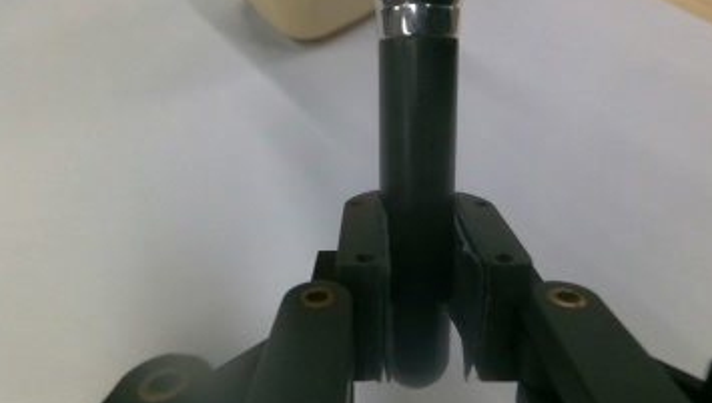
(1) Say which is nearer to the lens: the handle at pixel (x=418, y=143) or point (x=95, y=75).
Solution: The handle at pixel (x=418, y=143)
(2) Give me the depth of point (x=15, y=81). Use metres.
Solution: 0.243 metres
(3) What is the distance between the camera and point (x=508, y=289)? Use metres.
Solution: 0.068 metres
